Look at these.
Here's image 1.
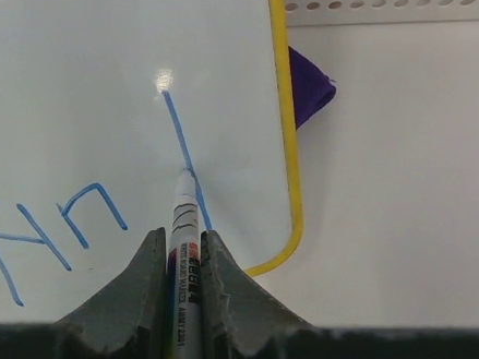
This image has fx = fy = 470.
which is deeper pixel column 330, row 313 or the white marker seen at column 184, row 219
pixel column 330, row 313
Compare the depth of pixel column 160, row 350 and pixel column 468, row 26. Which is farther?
pixel column 468, row 26
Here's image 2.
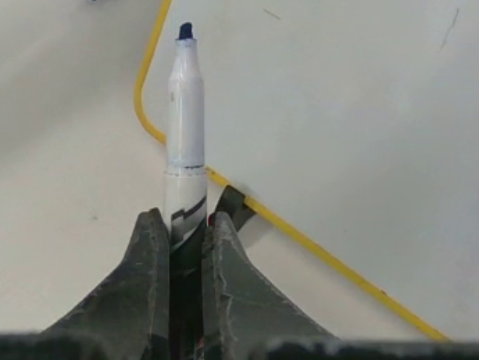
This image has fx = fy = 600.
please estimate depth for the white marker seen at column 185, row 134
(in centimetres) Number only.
12.9
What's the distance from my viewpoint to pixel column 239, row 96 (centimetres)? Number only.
34.5
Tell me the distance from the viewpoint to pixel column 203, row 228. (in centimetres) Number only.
12.8
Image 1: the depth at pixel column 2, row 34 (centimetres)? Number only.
16.0
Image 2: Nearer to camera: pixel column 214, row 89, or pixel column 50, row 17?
pixel column 214, row 89
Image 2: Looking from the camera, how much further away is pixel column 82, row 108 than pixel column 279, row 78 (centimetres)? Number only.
10.4
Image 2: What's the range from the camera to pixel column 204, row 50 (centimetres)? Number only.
34.8
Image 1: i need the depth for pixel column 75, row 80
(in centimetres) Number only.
17.5
